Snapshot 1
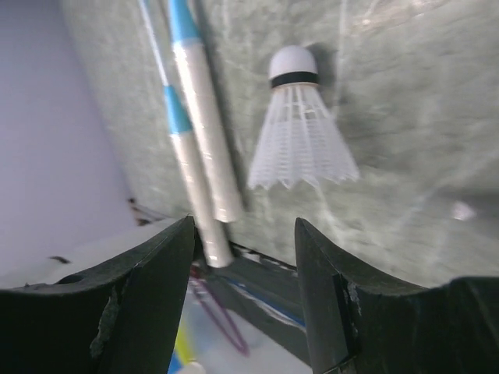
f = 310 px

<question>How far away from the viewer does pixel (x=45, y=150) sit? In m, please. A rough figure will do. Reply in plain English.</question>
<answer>The camera sees pixel (x=45, y=150) at a depth of 0.63 m.</answer>
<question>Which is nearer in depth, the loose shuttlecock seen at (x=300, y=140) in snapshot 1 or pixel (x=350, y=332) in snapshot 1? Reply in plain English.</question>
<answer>Of the loose shuttlecock seen at (x=300, y=140) in snapshot 1 and pixel (x=350, y=332) in snapshot 1, the one in front from the camera's view is pixel (x=350, y=332) in snapshot 1.</answer>
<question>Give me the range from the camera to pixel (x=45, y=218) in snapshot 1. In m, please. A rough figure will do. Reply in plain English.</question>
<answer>From the lens, pixel (x=45, y=218) in snapshot 1 is about 0.64 m away.</answer>
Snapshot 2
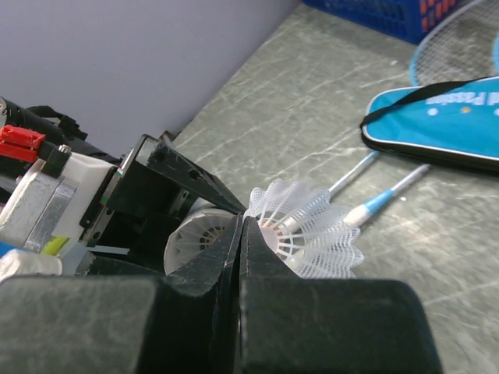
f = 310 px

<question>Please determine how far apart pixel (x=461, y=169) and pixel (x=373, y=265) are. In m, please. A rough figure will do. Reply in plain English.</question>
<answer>Measured in 3D, the distance from pixel (x=461, y=169) to pixel (x=373, y=265) is 0.18 m.</answer>
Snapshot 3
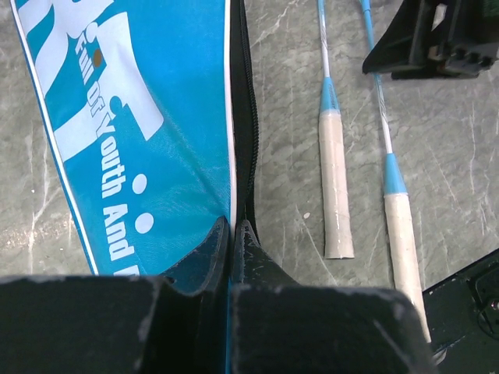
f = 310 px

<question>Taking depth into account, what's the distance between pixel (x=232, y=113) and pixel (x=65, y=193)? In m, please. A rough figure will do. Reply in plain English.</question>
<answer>Taking depth into account, pixel (x=232, y=113) and pixel (x=65, y=193) are 0.19 m apart.</answer>
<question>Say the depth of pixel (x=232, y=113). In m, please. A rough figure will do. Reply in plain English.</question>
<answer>Relative to the camera, pixel (x=232, y=113) sits at a depth of 0.14 m.</answer>
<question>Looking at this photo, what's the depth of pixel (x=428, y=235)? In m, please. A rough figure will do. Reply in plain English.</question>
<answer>In this image, the depth of pixel (x=428, y=235) is roughly 0.37 m.</answer>
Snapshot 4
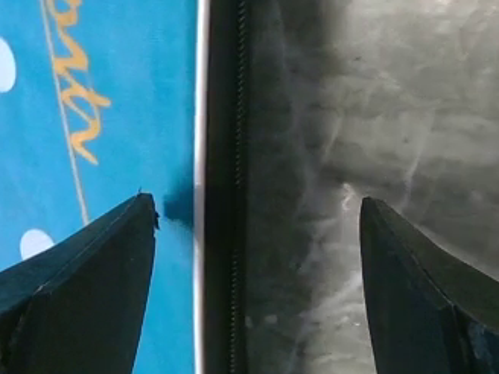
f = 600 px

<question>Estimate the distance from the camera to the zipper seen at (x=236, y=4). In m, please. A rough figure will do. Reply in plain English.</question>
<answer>The distance between the lens and the zipper seen at (x=236, y=4) is 0.14 m.</answer>
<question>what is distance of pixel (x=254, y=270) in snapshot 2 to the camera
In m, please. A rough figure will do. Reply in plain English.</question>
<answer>The estimated depth of pixel (x=254, y=270) in snapshot 2 from the camera is 0.08 m.</answer>
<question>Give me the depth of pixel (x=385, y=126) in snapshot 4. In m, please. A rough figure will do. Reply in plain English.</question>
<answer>Pixel (x=385, y=126) in snapshot 4 lies at roughly 0.15 m from the camera.</answer>
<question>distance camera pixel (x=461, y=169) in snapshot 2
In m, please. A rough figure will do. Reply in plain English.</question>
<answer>The distance from the camera to pixel (x=461, y=169) in snapshot 2 is 0.42 m.</answer>
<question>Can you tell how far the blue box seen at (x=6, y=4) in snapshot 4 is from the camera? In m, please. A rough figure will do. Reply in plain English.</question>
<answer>The blue box seen at (x=6, y=4) in snapshot 4 has a depth from the camera of 0.19 m.</answer>
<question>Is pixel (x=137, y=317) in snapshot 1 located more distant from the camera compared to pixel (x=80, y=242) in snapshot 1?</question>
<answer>nope</answer>
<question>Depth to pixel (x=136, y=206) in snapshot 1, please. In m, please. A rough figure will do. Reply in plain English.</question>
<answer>Seen from the camera, pixel (x=136, y=206) in snapshot 1 lies at a depth of 0.72 m.</answer>
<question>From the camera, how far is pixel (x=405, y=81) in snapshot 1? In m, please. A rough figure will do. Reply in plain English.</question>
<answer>The distance from the camera to pixel (x=405, y=81) in snapshot 1 is 0.14 m.</answer>
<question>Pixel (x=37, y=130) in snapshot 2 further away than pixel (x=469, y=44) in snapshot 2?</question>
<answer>nope</answer>
